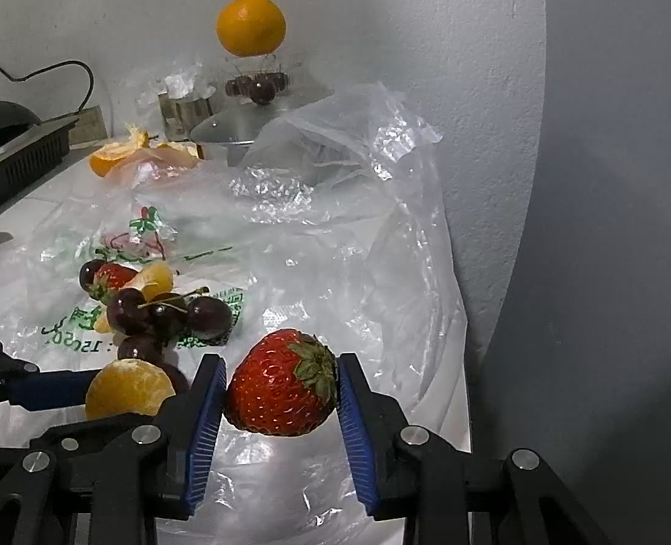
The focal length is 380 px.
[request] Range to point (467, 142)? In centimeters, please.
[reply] 61.2 cm
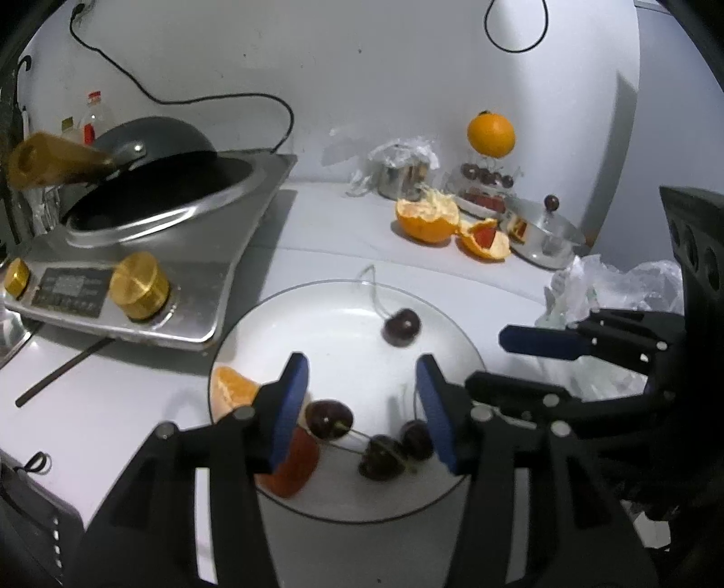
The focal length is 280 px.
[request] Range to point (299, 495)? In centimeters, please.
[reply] 11.4 cm
